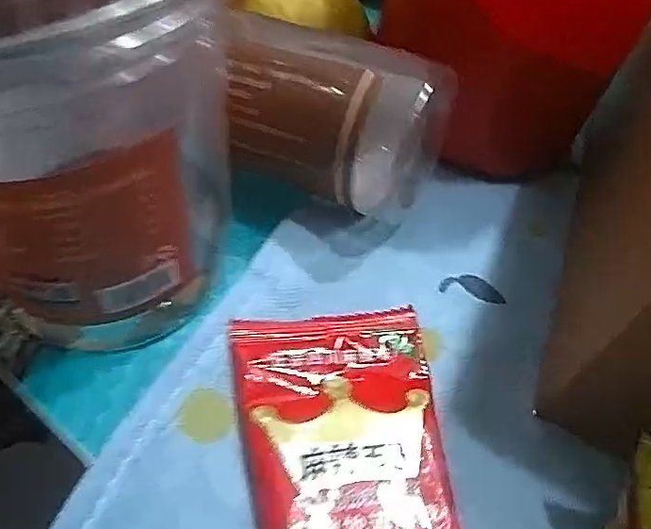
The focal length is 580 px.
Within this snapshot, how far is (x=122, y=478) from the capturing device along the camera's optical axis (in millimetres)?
140

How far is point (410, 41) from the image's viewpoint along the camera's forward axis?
218 millimetres

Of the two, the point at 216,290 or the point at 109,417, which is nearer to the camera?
the point at 109,417

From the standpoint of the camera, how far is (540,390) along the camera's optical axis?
176mm

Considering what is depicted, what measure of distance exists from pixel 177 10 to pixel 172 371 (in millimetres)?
100

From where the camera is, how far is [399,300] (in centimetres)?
19.2

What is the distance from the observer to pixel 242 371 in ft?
0.54

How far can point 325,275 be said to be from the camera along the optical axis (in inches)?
7.52

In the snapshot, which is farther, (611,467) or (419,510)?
(611,467)

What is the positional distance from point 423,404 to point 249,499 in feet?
0.19

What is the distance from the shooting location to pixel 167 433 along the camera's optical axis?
150 millimetres

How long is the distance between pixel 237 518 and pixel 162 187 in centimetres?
8.7

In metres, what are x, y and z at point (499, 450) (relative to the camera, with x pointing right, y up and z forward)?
(0.054, -0.055, 0.164)

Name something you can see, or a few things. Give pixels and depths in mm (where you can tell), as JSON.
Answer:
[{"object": "box", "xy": [641, 236], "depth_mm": 145}, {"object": "clear jar", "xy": [67, 141]}]

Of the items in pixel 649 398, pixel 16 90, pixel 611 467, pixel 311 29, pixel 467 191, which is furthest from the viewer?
pixel 467 191

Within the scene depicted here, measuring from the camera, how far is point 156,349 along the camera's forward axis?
170mm

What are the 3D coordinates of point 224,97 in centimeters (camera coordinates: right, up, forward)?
(-2.6, 4.5, 14.7)

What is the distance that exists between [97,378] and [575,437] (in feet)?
0.50
